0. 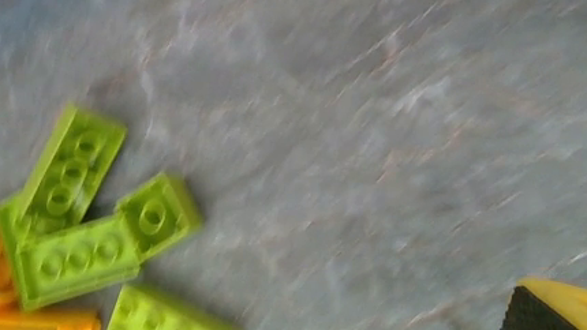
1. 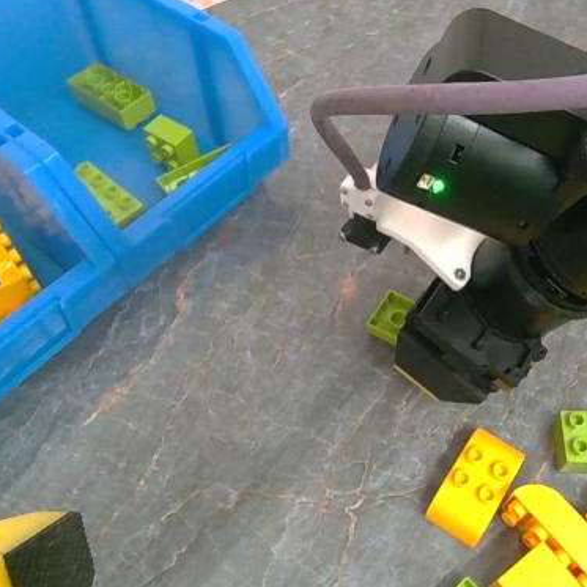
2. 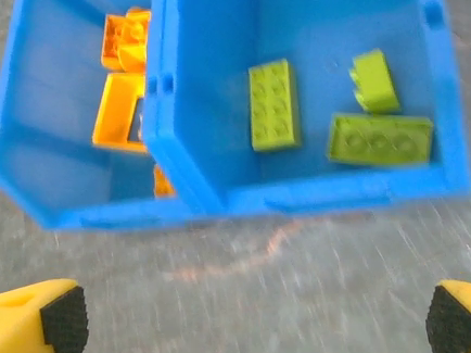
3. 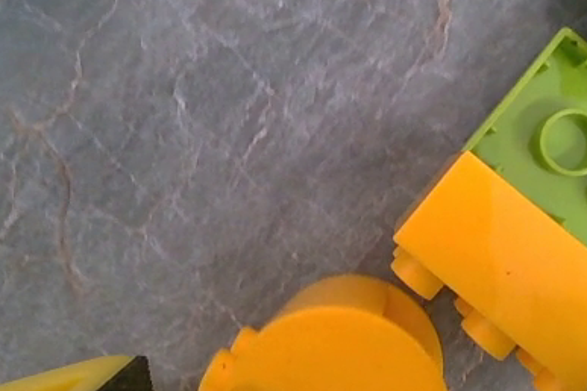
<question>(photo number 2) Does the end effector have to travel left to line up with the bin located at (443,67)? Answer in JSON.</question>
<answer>{"value": false}</answer>
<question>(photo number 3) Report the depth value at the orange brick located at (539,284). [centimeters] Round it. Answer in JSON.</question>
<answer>{"value_cm": 10}</answer>
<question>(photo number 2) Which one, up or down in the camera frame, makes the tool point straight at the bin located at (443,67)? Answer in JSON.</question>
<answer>{"value": "up"}</answer>
